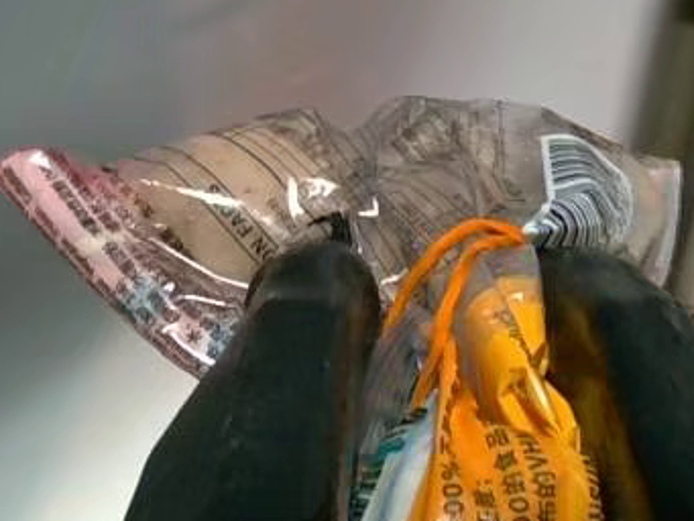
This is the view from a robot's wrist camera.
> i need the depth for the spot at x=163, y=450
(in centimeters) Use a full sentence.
Along the camera's viewing axis, the spot at x=163, y=450 is 6.8 cm out.
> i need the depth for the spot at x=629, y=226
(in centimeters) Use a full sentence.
Along the camera's viewing axis, the spot at x=629, y=226 is 11.3 cm out.
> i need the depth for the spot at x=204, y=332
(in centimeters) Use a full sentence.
Along the camera's viewing axis, the spot at x=204, y=332 is 10.2 cm out.
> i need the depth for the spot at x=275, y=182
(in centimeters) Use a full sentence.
Along the camera's viewing axis, the spot at x=275, y=182 is 10.9 cm out.
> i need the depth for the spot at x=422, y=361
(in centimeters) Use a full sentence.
Along the camera's viewing axis, the spot at x=422, y=361 is 8.7 cm out.
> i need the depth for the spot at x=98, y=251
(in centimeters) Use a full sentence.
Along the camera's viewing axis, the spot at x=98, y=251 is 10.0 cm out.
